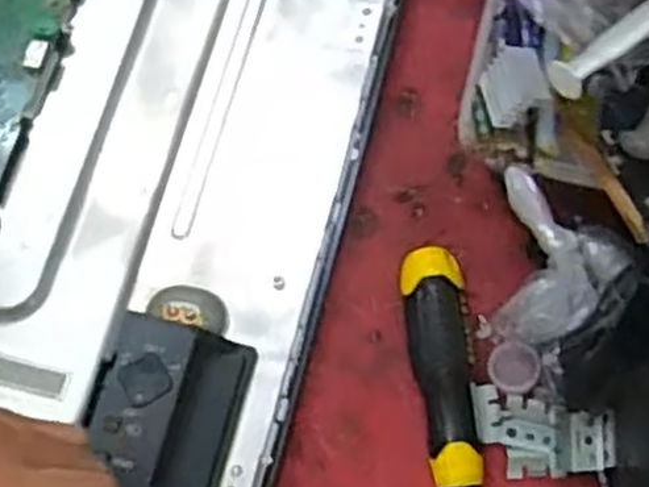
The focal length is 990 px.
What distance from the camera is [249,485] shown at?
0.426 m

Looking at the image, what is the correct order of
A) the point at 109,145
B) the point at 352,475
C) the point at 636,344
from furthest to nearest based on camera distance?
the point at 109,145 → the point at 352,475 → the point at 636,344

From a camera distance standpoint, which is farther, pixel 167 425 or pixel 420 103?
pixel 420 103

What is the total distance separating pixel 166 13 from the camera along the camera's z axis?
19.75 inches

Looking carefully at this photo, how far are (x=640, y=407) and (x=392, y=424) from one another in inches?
4.25

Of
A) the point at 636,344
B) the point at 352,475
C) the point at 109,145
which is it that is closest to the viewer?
the point at 636,344

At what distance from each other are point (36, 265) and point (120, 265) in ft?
0.134

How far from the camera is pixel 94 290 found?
0.451 m

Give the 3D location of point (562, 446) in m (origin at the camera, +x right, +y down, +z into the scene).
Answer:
(0.101, 0.086, 0.422)

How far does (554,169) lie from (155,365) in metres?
0.192

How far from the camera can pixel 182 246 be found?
45.7 cm

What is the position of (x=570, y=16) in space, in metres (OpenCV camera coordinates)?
(0.108, -0.100, 0.434)

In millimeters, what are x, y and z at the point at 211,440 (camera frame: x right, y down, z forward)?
(-48, 83, 423)

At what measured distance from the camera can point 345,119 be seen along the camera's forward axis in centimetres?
47.6

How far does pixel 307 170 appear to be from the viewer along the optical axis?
1.534 ft

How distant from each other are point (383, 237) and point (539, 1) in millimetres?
129

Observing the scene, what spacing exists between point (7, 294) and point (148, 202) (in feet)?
0.251

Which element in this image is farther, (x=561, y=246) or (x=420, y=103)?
(x=420, y=103)

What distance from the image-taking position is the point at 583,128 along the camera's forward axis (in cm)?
43.6

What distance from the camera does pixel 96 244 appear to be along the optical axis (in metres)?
0.461

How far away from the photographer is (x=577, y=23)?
432 millimetres

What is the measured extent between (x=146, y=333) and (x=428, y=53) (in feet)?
0.658

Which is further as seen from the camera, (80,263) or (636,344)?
(80,263)
